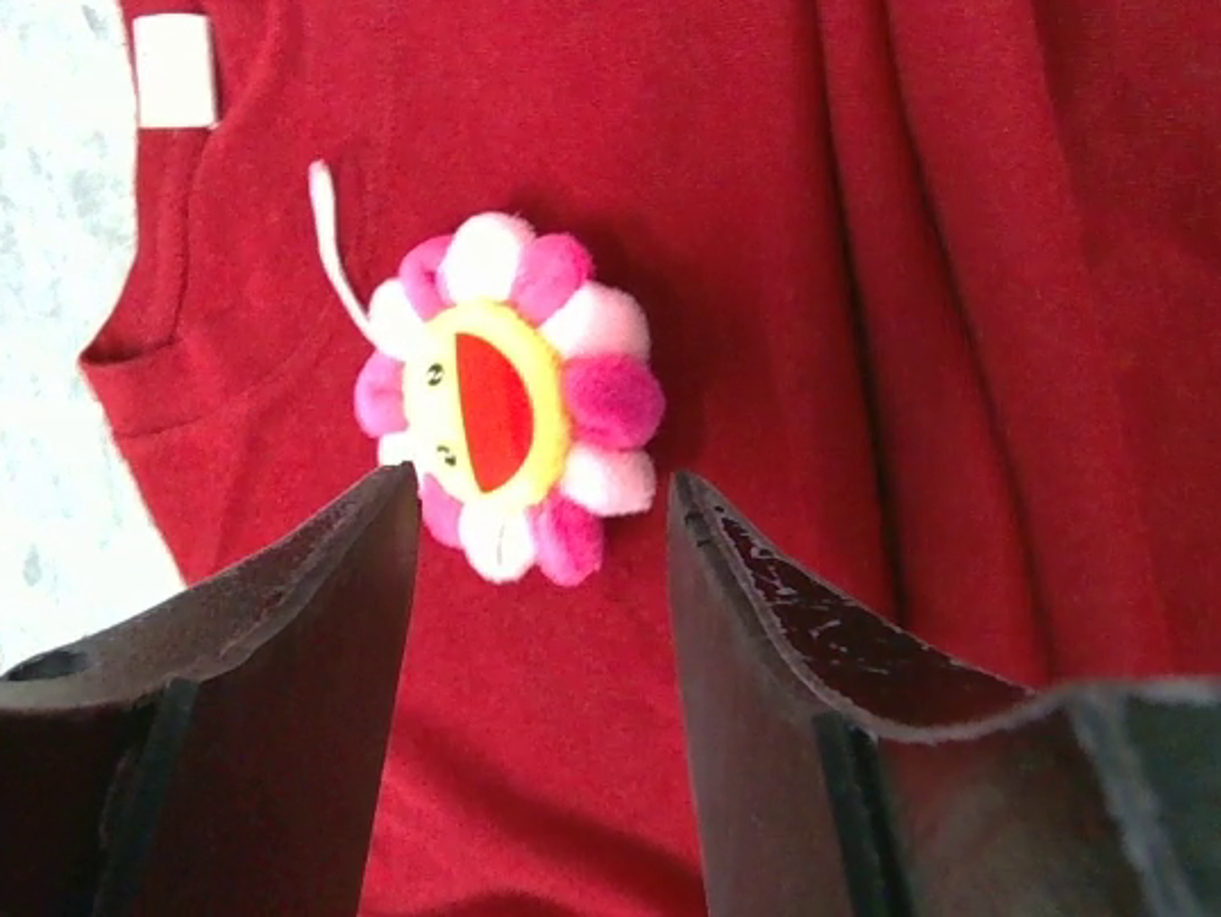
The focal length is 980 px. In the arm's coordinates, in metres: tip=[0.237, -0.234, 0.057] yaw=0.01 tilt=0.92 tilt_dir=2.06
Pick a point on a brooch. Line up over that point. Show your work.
Brooch: at (514, 398)
Spot straight below the gripper: (624, 464)
Offset right in the image ≈ -0.020 m
Offset up in the image ≈ 0.010 m
Image right, in the arm's axes = (cos(yaw), sin(yaw)) = (cos(0.01), sin(0.01)) = (1.000, 0.010)
Image up, in the arm's axes = (-sin(yaw), cos(yaw)) = (-0.010, 1.000)
Move = offset right * image right + offset up * image up = -0.020 * (1.000, 0.010) + 0.010 * (-0.010, 1.000) = (-0.020, 0.010) m
New position = tip + move = (0.237, -0.234) + (-0.020, 0.010) = (0.217, -0.224) m
Length of the move = sqrt((-0.020)^2 + 0.010^2) = 0.022 m
Already lined up (within 0.02 m)? 0.022 >= 0.02, so no
